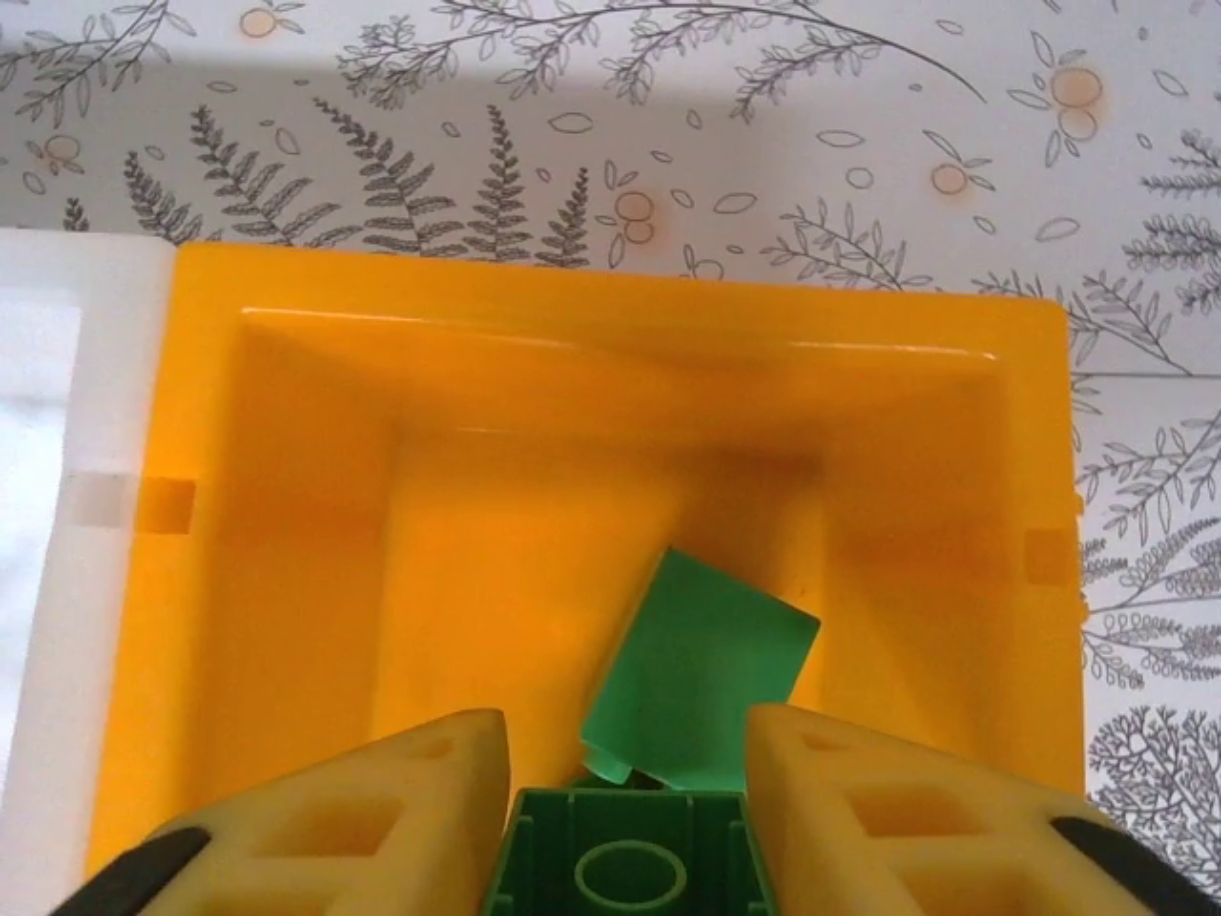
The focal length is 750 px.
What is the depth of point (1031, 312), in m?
0.10
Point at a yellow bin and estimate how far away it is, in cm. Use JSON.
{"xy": [306, 478], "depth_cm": 11.9}
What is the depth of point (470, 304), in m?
0.10
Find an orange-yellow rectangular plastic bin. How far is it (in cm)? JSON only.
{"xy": [287, 573], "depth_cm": 11.4}
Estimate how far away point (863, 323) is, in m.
0.10
